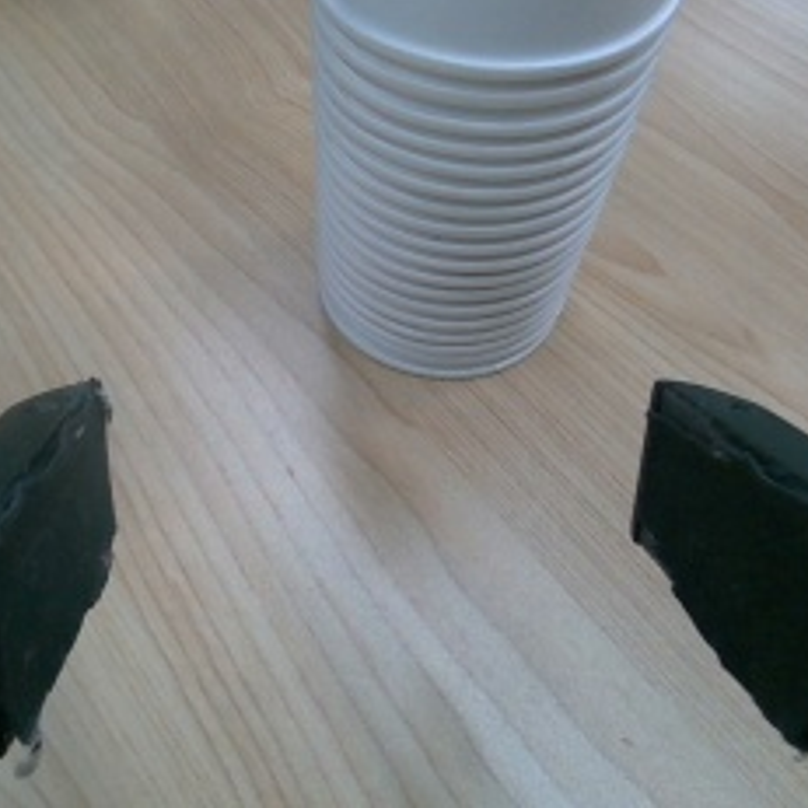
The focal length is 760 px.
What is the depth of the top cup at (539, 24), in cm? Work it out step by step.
True size ≈ 5.6 cm
Opposite edges: (348, 24), (662, 24)
Size in the image = 662 - 348 = 314 px
Depth = focal length × true size / size in the image = 760 × 5.6 / 314 = 13.6 cm
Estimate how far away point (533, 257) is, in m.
0.174
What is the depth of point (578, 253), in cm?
18.8
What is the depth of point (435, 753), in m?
0.158
